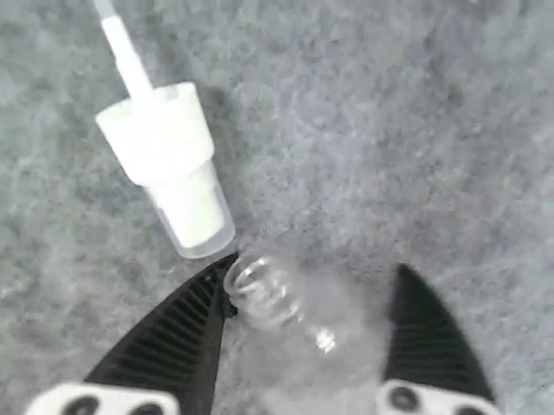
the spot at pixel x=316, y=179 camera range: 12.9 centimeters.
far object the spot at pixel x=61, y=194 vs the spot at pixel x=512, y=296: The spot at pixel x=512, y=296.
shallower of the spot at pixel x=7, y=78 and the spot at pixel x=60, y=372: The spot at pixel x=7, y=78.
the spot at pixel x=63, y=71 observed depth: 10.2 centimeters.
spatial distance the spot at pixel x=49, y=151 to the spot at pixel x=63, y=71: 2.2 centimeters.
